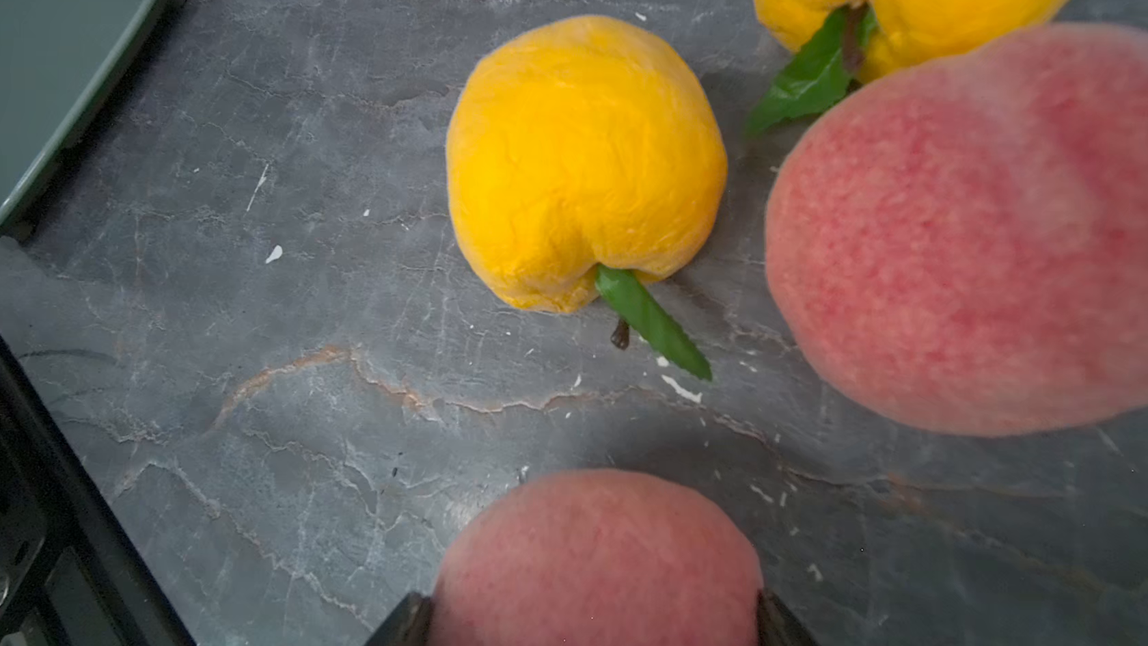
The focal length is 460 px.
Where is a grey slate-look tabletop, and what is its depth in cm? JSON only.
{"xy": [244, 388], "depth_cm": 20.9}
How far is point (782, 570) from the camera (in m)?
0.124
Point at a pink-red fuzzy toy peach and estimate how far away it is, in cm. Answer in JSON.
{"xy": [598, 584], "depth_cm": 7.5}
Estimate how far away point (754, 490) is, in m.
0.131
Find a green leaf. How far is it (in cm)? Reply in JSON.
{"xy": [652, 325], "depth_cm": 12.4}
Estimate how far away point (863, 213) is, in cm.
7.9
